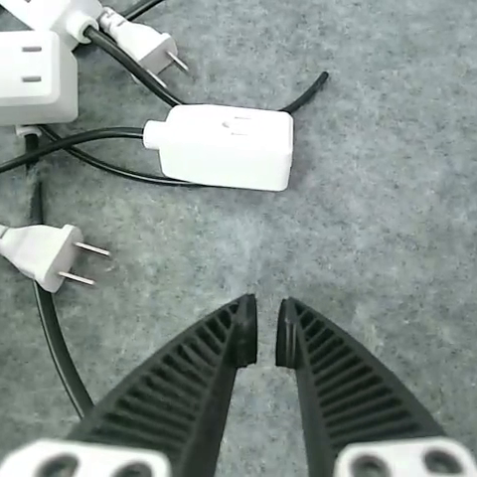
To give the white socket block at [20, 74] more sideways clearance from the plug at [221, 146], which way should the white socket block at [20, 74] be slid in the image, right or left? Left
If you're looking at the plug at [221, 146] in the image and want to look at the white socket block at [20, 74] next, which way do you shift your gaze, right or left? Left
